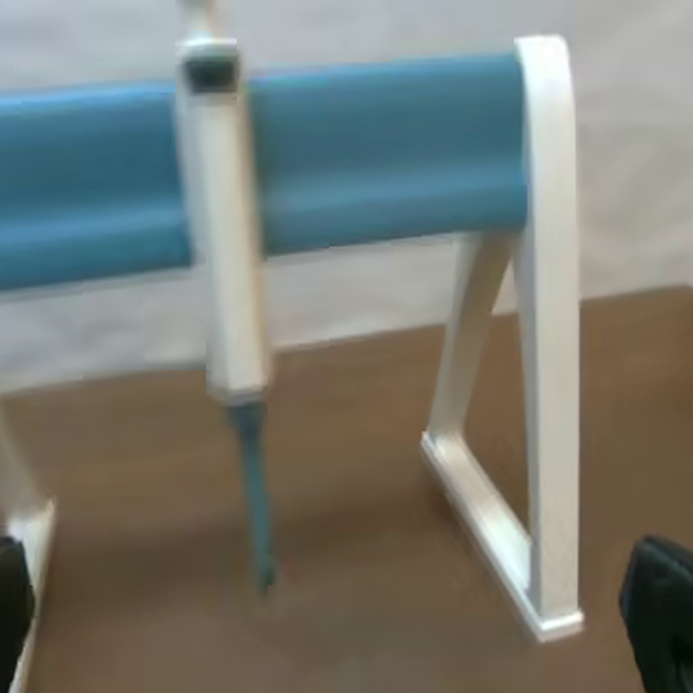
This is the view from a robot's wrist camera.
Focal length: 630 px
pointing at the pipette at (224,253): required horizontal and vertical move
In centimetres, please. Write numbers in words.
Left: four centimetres / up: zero centimetres

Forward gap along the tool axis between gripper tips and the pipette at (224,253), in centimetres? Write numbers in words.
Fifteen centimetres

